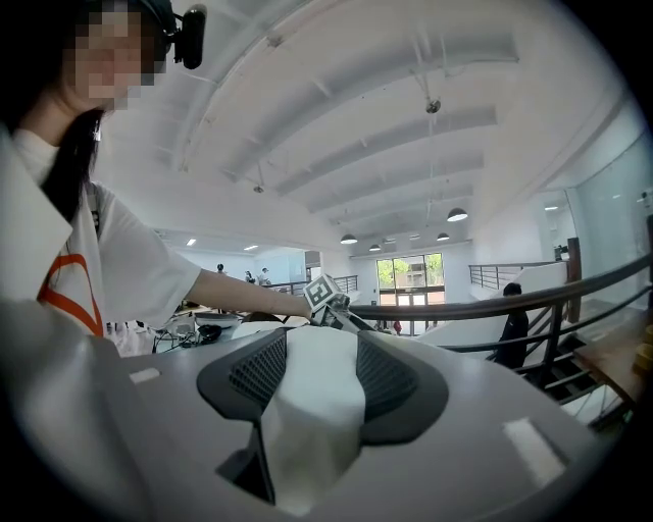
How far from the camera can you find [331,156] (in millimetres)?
3088

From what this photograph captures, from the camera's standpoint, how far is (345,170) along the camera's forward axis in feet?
11.506

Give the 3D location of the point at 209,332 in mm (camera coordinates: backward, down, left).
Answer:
(-917, 555, 862)

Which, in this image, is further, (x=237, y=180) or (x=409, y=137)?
(x=237, y=180)

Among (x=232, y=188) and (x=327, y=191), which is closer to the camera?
(x=232, y=188)

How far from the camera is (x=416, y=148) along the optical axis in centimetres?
261.5

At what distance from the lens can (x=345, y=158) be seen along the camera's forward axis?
311.2 cm

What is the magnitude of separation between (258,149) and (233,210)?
1.508m

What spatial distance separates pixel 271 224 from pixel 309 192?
1460 millimetres

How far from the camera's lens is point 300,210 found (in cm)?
490.1

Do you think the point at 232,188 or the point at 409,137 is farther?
the point at 232,188

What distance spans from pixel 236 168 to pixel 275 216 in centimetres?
165.4

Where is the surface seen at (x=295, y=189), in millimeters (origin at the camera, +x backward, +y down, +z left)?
(-3881, -1848, 821)

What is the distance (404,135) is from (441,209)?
3.426 meters

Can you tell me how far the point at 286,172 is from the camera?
3366 mm

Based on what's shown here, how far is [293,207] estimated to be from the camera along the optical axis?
15.356 feet

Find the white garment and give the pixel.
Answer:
(311, 398)

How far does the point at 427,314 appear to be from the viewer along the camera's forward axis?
682 millimetres
